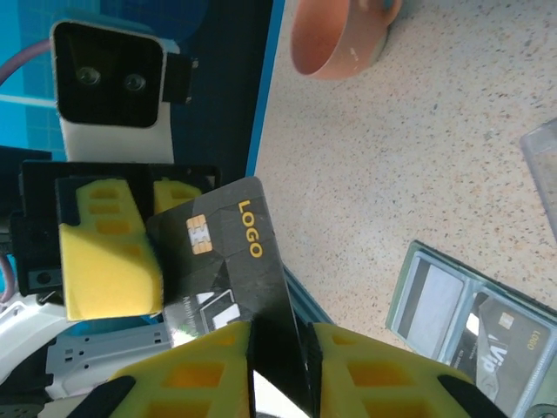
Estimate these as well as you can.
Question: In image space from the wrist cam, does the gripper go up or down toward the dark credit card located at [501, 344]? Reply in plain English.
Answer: In the camera picture, the vertical way to aim at the dark credit card located at [501, 344] is down.

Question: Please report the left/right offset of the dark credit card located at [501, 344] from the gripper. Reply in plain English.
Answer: Taken left-right from the claw, the dark credit card located at [501, 344] is located 17.2 centimeters to the right.

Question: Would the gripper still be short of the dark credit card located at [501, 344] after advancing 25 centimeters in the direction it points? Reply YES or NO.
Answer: NO

